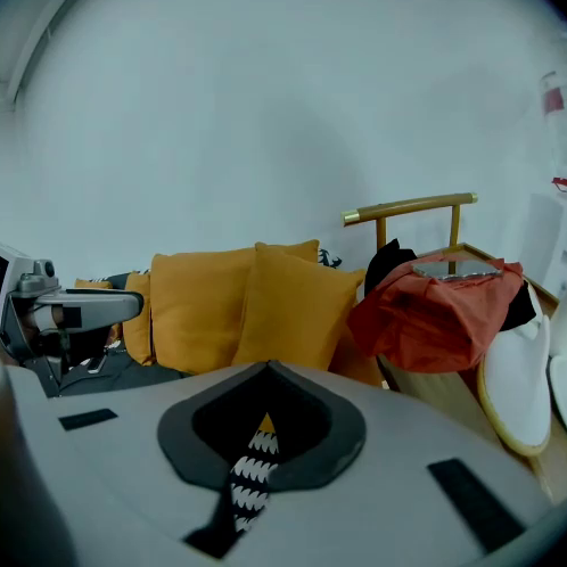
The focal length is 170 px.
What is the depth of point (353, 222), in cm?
27.9
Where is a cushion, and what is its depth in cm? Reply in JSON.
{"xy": [298, 303], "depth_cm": 24.6}
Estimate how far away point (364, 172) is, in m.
0.338
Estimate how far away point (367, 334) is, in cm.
24.0
